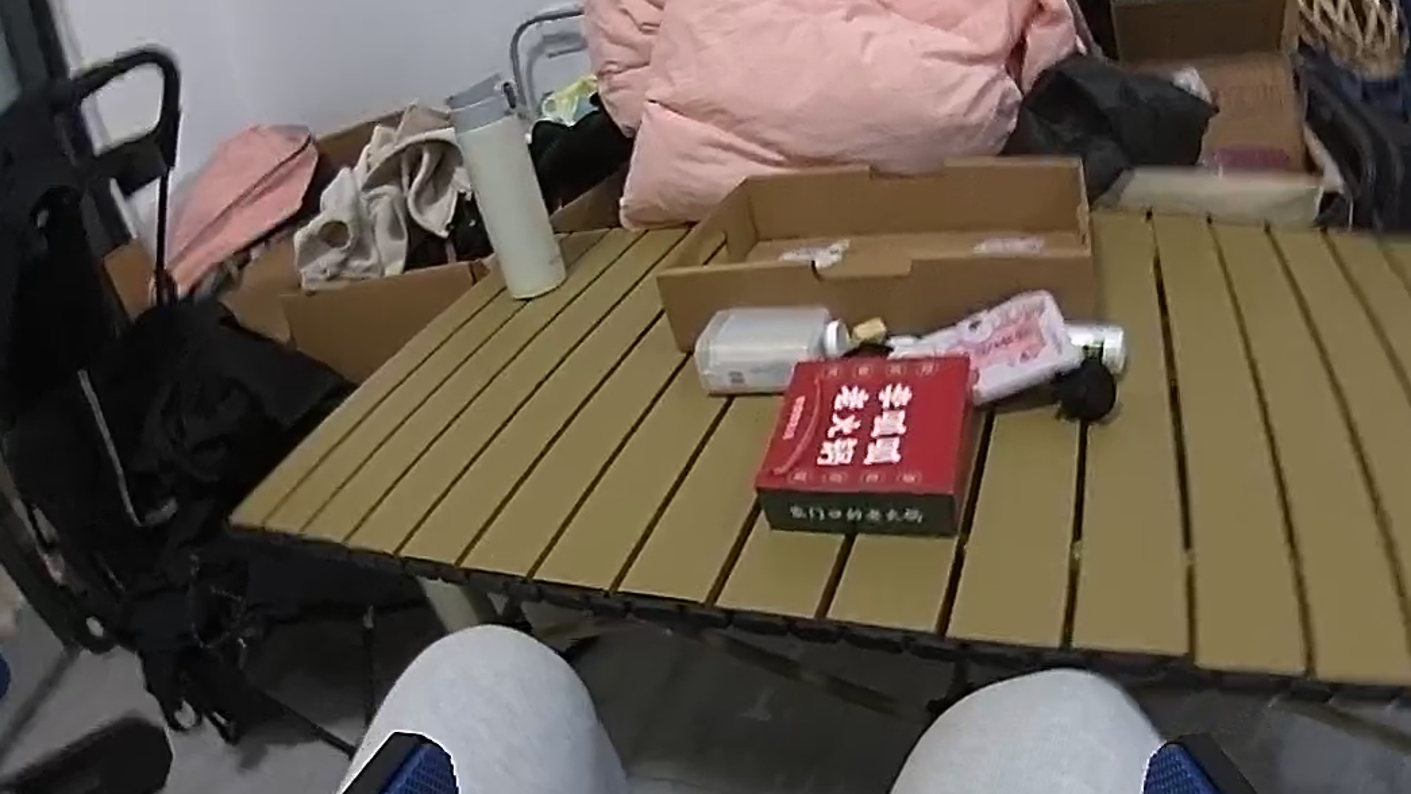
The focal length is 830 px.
**Question:** Left or right: which direction should I push the white bottle at <489, 133> to widen its gap from the photo's centre line?
**Answer:** Left

**Question:** If air were blown at the white bottle at <489, 133> from the outside inward toward the photo's middle, which way would the white bottle at <489, 133> be pushed, right or left?
**Answer:** Right

